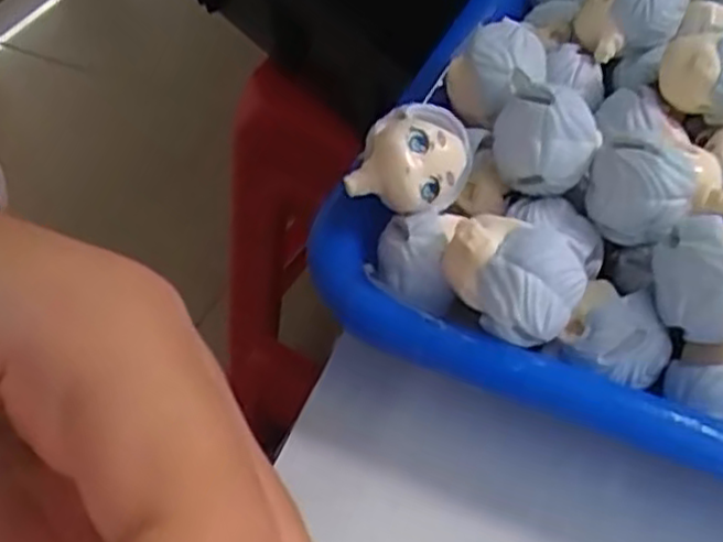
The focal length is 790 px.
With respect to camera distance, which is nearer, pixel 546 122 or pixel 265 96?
pixel 546 122

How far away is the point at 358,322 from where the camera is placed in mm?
162

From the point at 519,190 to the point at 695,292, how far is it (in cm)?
4.8

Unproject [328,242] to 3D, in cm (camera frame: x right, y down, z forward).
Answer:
(-0.7, -0.6, 17.5)

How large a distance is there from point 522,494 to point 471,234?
5.3 centimetres

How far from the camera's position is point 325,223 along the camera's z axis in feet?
0.581

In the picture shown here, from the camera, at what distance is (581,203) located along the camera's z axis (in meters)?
0.175

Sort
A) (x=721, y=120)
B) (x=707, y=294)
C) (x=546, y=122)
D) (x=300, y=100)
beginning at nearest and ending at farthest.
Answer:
1. (x=707, y=294)
2. (x=546, y=122)
3. (x=721, y=120)
4. (x=300, y=100)

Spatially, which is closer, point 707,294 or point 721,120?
point 707,294

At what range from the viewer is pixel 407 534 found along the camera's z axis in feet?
0.527

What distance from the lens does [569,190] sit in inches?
6.91

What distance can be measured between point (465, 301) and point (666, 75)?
90mm

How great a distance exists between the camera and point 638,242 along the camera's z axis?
0.170 m

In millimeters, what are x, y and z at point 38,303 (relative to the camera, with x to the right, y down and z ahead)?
(-41, 4, 101)

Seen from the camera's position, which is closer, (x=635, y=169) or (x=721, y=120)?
(x=635, y=169)

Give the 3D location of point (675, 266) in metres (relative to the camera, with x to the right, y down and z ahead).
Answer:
(0.059, -0.001, 0.148)

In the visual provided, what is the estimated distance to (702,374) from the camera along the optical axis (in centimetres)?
15.3

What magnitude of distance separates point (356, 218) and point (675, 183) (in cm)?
6.7

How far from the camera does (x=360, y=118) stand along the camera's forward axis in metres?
0.605

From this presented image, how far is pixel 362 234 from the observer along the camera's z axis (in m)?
0.175

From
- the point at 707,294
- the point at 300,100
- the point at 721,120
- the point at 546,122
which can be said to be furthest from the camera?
the point at 300,100

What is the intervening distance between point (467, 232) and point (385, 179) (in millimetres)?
24
